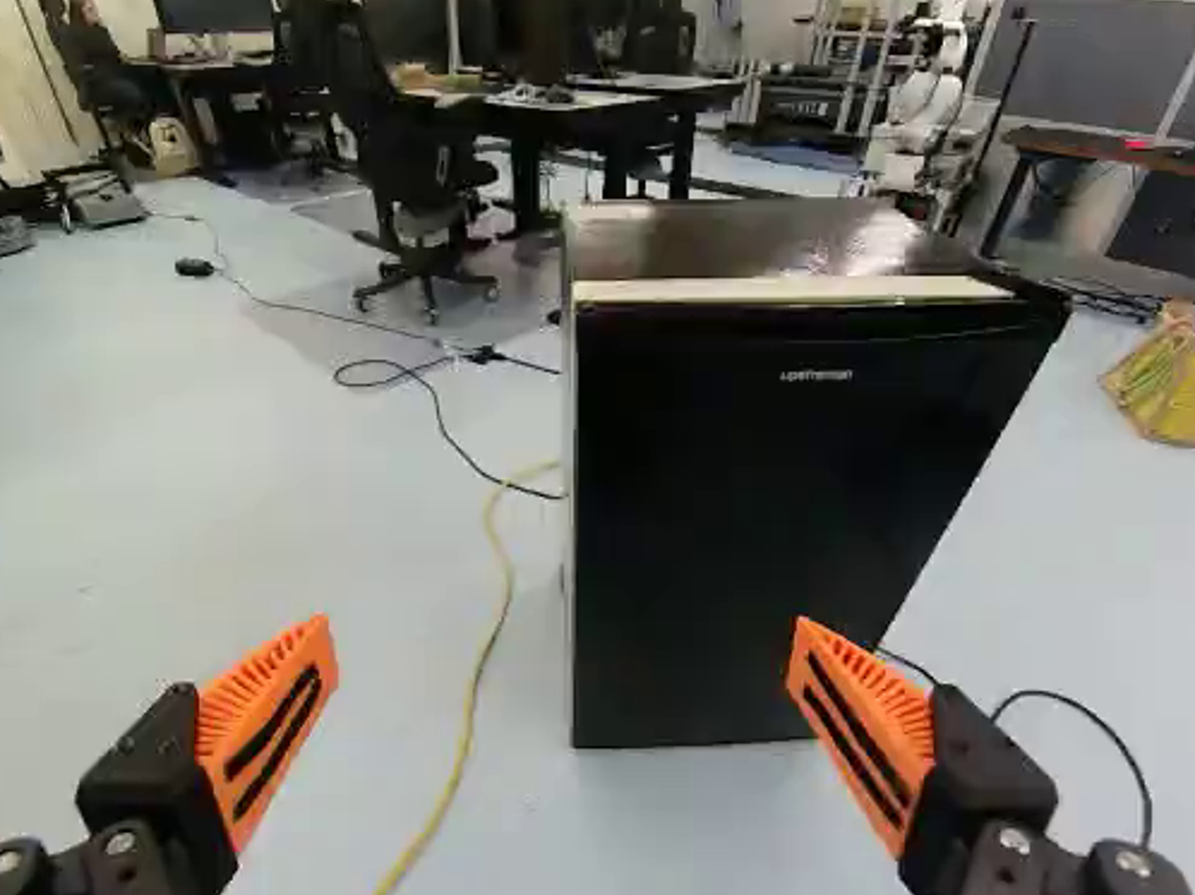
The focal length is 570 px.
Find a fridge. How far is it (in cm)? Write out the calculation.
Position in the image: (793, 488)
Edges: (571, 474), (979, 470)
Apparent size = √((979 - 571)² + (474 - 470)²) = 408 px
Real size ≈ 45.0 cm
Depth = focal length × real size / apparent size = 570 × 45.0 / 408 = 62.9 cm
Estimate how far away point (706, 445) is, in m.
0.593
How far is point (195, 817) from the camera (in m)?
0.113
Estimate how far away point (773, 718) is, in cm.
95.9
